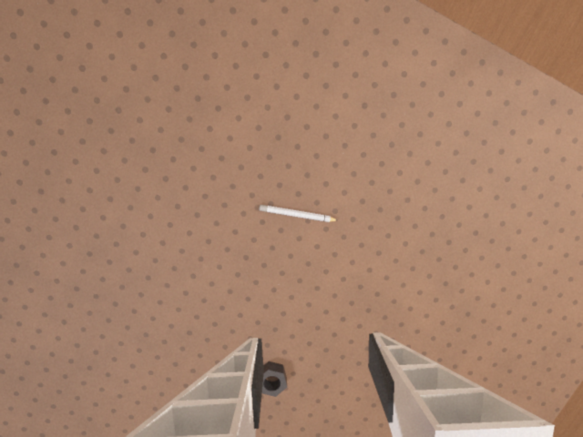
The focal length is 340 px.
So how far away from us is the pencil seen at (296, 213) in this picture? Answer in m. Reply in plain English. Maybe 0.441 m.
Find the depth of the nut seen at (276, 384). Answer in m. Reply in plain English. Estimated at 0.490 m.
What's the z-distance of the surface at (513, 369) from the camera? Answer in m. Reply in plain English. 0.511 m.
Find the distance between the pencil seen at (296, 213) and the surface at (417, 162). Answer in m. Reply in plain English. ~0.169 m
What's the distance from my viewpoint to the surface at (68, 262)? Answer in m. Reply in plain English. Estimated at 0.450 m.
